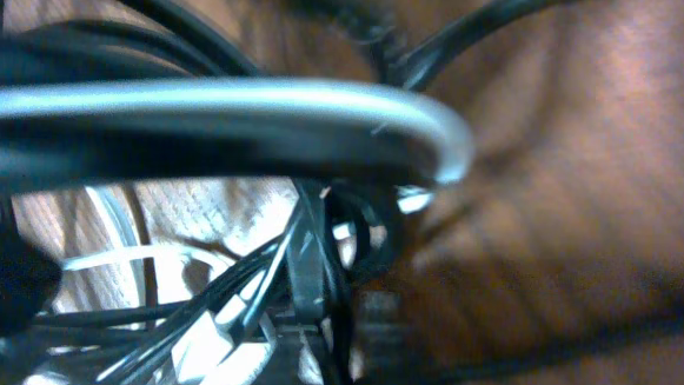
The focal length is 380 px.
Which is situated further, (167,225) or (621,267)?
(167,225)

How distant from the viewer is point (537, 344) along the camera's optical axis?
91mm

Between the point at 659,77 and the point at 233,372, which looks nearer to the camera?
the point at 659,77

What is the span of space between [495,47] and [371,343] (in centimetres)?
7.3

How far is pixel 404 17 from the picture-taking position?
9.7 centimetres

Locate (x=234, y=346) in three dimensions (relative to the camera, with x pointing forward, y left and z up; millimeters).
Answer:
(109, 31, -45)

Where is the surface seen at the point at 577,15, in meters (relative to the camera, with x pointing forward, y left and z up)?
(0.087, -0.053, 0.039)

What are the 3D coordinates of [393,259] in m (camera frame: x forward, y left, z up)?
(0.099, -0.013, -0.017)

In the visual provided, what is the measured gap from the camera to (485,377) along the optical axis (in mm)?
94

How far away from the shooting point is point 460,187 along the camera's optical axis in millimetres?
95

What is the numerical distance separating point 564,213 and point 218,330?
0.097m

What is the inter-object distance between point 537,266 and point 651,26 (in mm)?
57

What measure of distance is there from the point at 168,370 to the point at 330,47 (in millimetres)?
108

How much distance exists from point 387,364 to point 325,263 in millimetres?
33

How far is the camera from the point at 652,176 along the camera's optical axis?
84mm

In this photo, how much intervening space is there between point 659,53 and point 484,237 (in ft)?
0.174

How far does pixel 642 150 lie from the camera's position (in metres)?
0.084

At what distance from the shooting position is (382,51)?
99 millimetres

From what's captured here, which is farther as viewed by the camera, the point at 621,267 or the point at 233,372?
the point at 233,372

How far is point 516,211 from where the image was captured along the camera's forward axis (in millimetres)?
91

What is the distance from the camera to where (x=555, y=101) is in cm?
8.9
